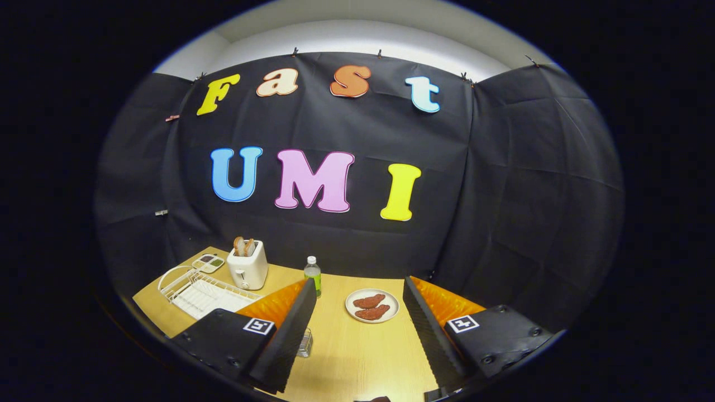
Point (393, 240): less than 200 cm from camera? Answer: Yes
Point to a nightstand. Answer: Not visible
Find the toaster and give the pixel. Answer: (248, 267)
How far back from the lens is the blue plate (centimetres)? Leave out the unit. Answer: Not found
